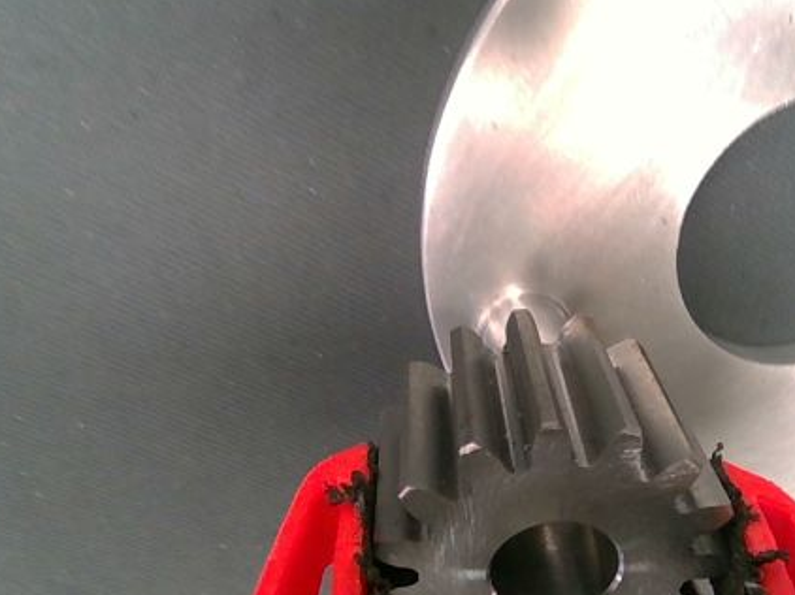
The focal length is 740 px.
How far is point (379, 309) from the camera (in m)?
0.135
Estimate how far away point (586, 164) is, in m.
0.114
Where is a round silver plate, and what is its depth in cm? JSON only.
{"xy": [677, 10], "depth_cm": 10.6}
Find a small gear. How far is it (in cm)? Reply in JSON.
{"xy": [552, 509], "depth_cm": 8.0}
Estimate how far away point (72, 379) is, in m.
0.133
